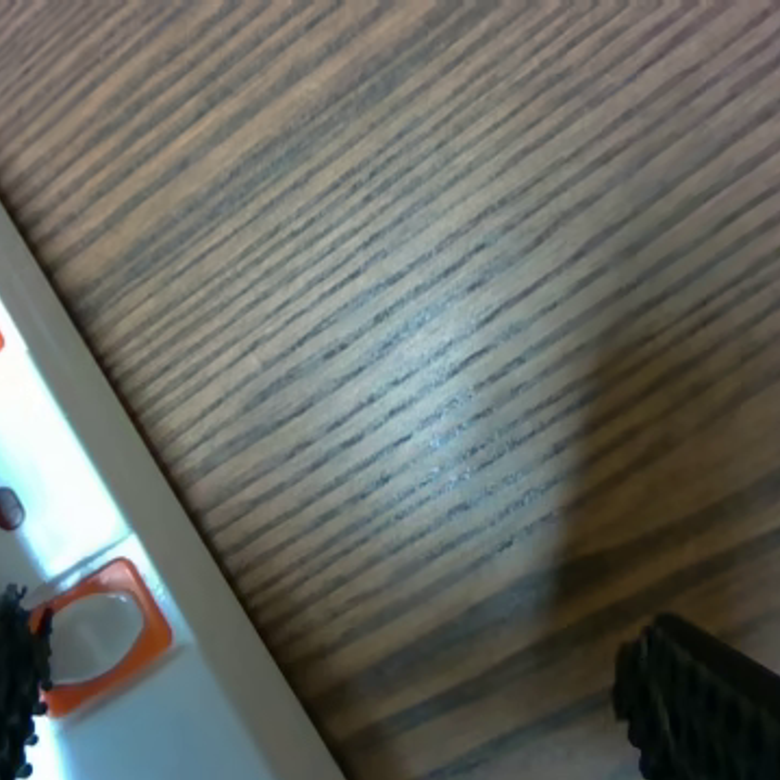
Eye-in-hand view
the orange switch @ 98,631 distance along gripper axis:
10 mm
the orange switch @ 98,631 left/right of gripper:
left
